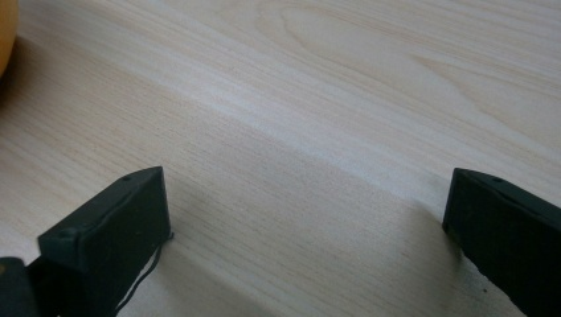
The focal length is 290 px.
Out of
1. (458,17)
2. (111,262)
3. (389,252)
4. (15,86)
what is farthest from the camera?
(458,17)

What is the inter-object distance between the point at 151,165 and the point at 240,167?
0.034 m

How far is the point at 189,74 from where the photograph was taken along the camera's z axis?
12.9 centimetres

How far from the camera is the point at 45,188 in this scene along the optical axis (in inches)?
4.12

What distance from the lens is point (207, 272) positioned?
0.091 m

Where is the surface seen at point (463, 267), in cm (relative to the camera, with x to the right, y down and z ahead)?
(6.0, 3.5, 9.2)

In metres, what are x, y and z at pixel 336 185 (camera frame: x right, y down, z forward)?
(0.021, 0.010, 0.105)

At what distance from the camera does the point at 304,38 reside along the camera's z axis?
0.139 m

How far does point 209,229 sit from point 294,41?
0.313 ft

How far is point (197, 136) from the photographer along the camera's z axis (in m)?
0.114

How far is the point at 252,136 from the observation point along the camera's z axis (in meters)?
0.114

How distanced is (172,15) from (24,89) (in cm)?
7.5

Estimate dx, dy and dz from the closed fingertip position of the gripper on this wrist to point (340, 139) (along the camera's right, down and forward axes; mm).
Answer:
(15, -16, 1)

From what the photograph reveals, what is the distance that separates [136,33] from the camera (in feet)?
0.463

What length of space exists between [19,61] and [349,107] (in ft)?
0.501

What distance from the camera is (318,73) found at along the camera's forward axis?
0.424 ft

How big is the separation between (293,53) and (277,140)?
0.048 m

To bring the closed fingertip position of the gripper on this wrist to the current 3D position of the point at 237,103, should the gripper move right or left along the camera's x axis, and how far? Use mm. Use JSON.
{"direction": "left", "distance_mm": 27}

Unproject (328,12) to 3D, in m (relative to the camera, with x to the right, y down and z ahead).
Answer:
(0.026, -0.076, 0.148)

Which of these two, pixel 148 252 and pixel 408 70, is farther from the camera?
pixel 408 70

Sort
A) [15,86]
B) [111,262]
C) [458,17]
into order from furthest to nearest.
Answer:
[458,17]
[15,86]
[111,262]

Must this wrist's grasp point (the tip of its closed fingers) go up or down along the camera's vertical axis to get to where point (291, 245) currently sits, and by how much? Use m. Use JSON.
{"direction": "down", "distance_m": 0.020}

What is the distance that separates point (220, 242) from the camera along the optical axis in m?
0.096

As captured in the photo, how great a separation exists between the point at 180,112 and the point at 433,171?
10.3cm

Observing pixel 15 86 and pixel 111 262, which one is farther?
pixel 15 86

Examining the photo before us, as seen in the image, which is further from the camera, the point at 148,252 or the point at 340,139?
the point at 340,139

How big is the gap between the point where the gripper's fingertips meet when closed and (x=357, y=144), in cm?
2.6
